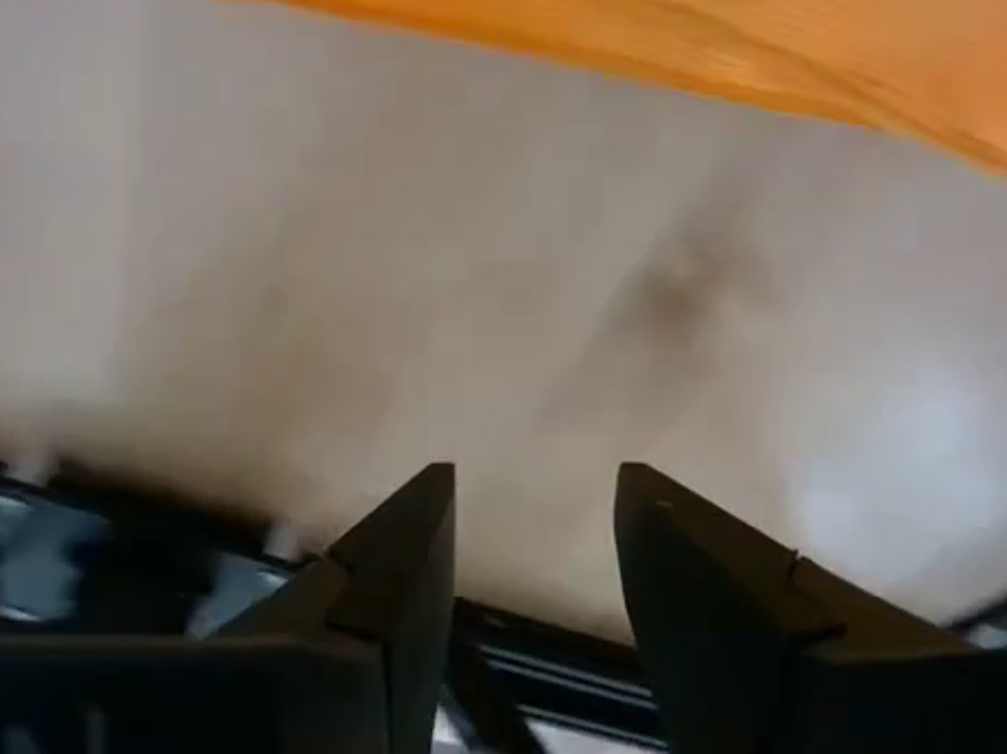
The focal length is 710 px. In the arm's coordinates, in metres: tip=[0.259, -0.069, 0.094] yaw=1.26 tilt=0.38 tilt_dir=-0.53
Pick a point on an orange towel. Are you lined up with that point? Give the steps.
Orange towel: pixel (960, 55)
Going straight down, the gripper lands at: (542, 189)
Error right in the image ≈ 0.088 m
Error up in the image ≈ 0.037 m
Image right, in the arm's axes = (cos(yaw), sin(yaw)) = (cos(1.26), sin(1.26)) = (0.306, 0.952)
Image up, in the arm's axes = (-sin(yaw), cos(yaw)) = (-0.952, 0.306)
Move = error right × image right + error up × image up = 0.088 × (0.306, 0.952) + 0.037 × (-0.952, 0.306) = (-0.008, 0.095) m
Target = tip + move = (0.259, -0.069) + (-0.008, 0.095) = (0.251, 0.026) m
Distance to move = √((-0.008)² + 0.095²) = 0.095 m
Lined up (within 0.02 m)? 0.095 ≥ 0.02, so no
